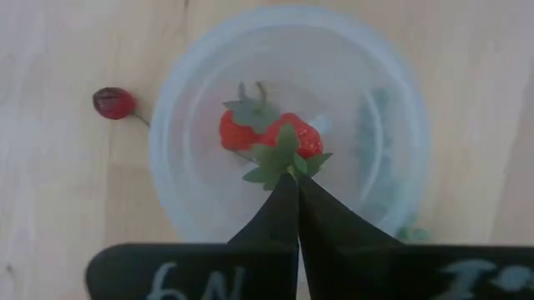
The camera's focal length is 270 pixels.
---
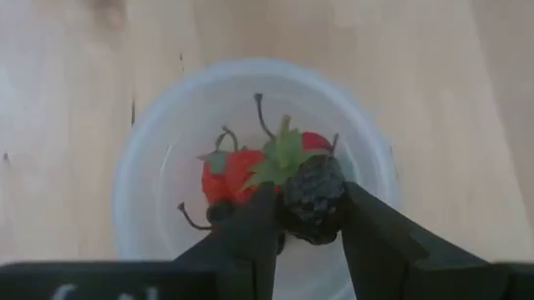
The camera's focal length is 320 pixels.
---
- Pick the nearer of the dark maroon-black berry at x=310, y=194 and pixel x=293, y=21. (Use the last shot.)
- The dark maroon-black berry at x=310, y=194.
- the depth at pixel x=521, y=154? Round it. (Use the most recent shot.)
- 8 inches.
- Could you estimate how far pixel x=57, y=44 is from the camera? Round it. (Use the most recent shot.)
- 9 inches.
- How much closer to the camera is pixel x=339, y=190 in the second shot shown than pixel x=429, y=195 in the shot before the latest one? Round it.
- 4 inches.
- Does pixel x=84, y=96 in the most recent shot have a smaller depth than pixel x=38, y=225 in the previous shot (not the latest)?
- No.
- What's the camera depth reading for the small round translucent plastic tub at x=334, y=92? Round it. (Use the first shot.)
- 7 inches.
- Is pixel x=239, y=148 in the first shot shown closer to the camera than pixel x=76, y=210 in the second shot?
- Yes.
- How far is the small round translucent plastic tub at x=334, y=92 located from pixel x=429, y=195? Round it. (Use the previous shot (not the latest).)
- 4 inches.
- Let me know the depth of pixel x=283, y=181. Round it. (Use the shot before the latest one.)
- 4 inches.
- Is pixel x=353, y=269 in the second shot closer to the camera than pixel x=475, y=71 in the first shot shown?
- Yes.
